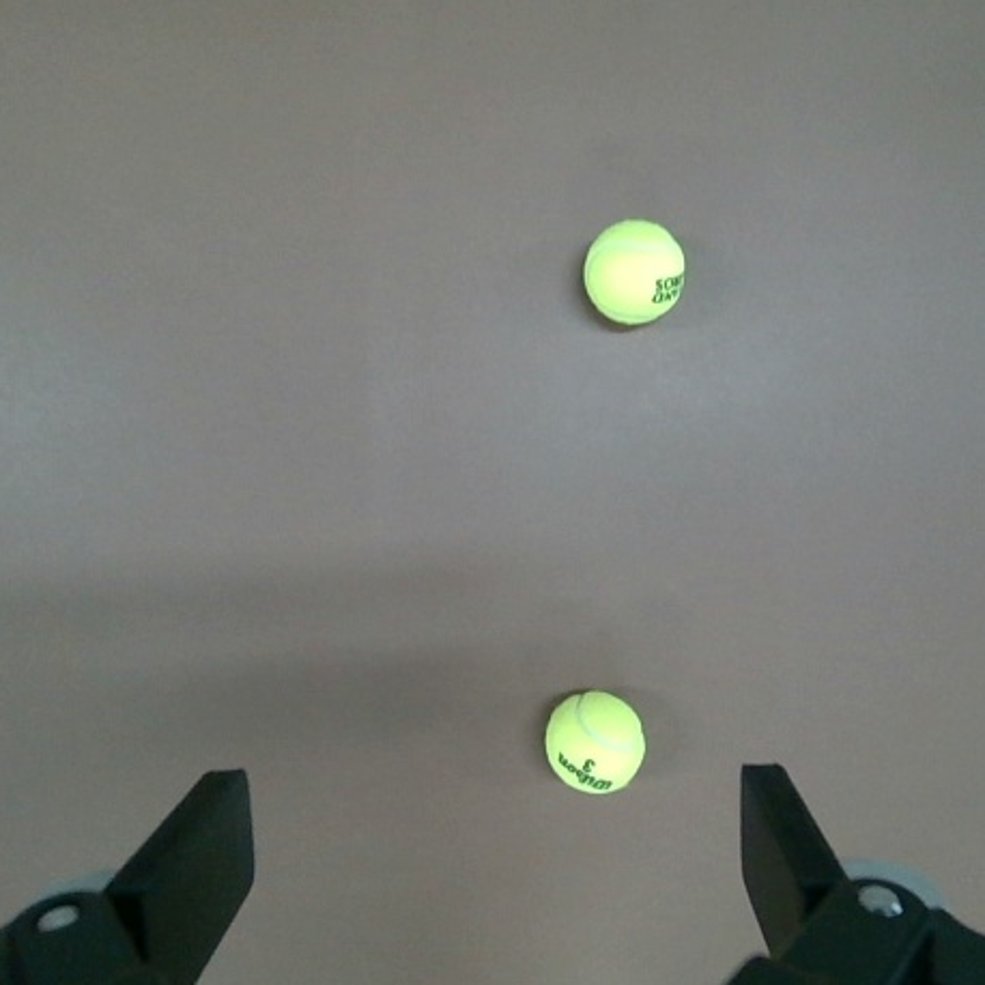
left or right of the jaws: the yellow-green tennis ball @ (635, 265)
Looks like right.

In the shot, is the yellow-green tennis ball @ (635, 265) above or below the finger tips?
The yellow-green tennis ball @ (635, 265) appears above the finger tips in the shot.

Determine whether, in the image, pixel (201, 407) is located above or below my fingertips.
In the image, pixel (201, 407) is above the fingertips.

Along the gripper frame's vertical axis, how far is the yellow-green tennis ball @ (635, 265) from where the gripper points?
Move 15.1 cm up.

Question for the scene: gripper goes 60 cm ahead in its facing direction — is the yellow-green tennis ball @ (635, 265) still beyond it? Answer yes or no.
No

